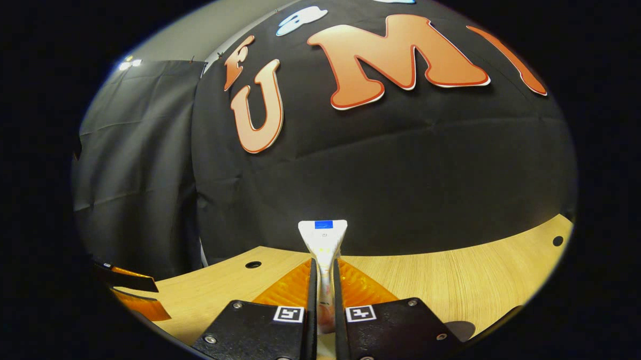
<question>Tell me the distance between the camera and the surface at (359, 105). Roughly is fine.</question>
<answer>Maybe 30 cm.</answer>
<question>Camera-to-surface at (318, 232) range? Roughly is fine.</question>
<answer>I'd say 15 cm.</answer>
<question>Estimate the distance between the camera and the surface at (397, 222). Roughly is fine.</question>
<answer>Looks like 30 cm.</answer>
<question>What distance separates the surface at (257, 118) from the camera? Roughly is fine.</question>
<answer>47 cm from the camera.</answer>
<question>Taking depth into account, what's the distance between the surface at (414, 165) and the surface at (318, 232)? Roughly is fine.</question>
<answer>Best guess: 22 cm.</answer>
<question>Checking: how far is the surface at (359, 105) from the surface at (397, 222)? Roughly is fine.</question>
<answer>I'd say 27 cm.</answer>
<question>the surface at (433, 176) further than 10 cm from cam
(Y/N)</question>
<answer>Y</answer>
